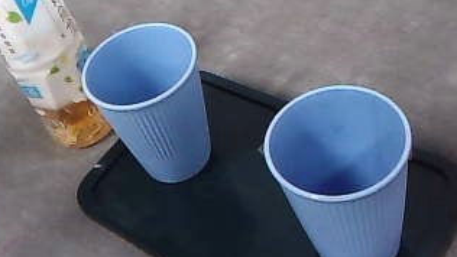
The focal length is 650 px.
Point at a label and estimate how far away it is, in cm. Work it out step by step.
Location: (29, 23)
Opposite edges: (3, 57), (73, 18)
Size in pixels = √((73 - 3)² + (57 - 18)²) = 80 px
Physical size ≈ 5.6 cm
Distance = focal length × physical size / size in pixels = 650 × 5.6 / 80 = 45.5 cm
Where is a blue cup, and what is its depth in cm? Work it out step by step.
Location: (337, 143)
Opposite edges: (309, 92), (398, 251)
Size in pixels = √((398 - 309)² + (251 - 92)²) = 182 px
Physical size ≈ 11.0 cm
Distance = focal length × physical size / size in pixels = 650 × 11.0 / 182 = 39.3 cm
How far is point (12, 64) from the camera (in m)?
0.469
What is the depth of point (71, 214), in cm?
48.7
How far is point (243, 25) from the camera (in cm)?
59.4
